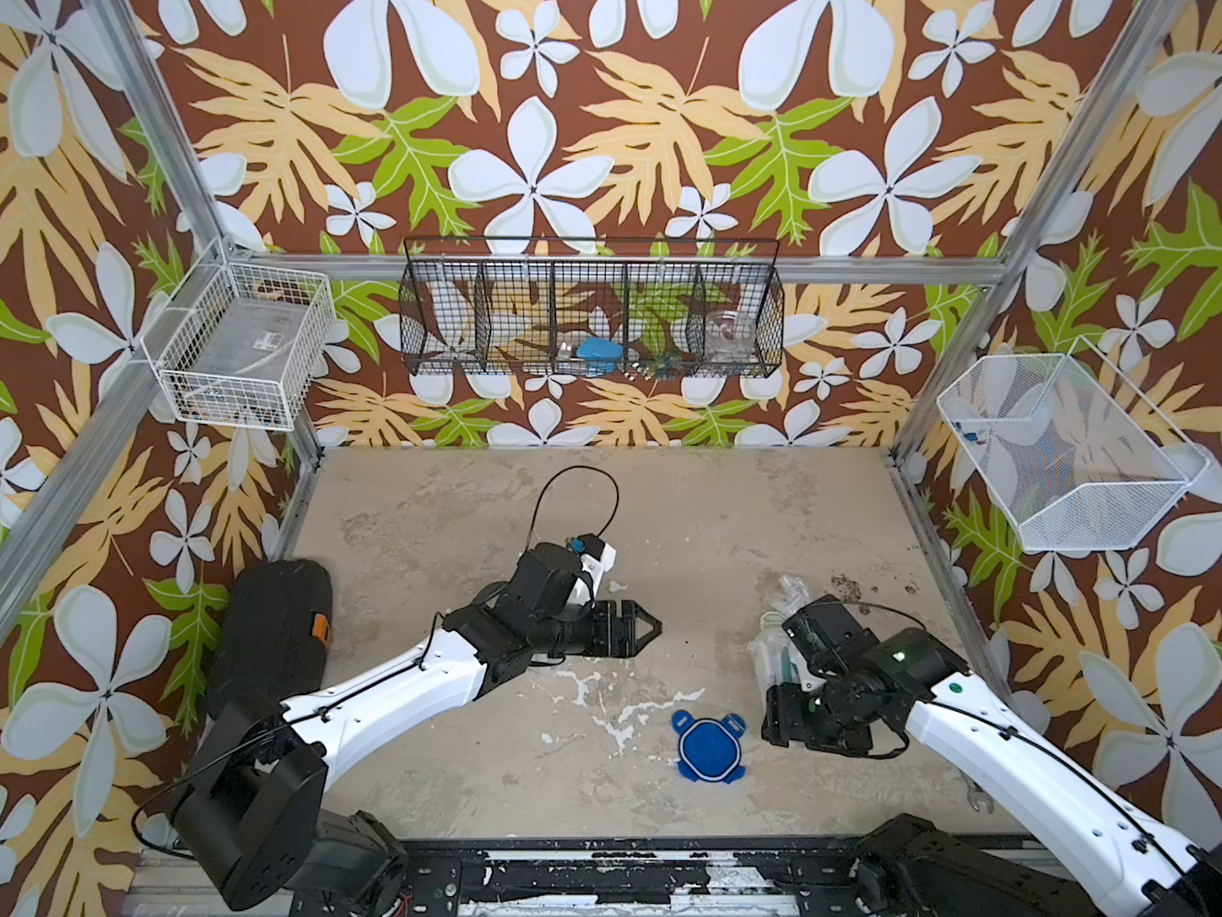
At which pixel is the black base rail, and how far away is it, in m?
(811, 881), 0.761 m
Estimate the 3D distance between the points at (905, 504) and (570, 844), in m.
0.866
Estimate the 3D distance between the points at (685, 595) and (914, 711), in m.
0.507
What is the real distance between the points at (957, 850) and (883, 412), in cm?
82.3
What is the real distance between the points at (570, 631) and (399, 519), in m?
0.546
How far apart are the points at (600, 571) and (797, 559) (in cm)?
47.4
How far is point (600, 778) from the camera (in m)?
0.845
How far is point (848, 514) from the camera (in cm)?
114.7
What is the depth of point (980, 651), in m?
1.013
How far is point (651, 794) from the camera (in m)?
0.834
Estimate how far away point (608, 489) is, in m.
0.705
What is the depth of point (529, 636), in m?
0.642
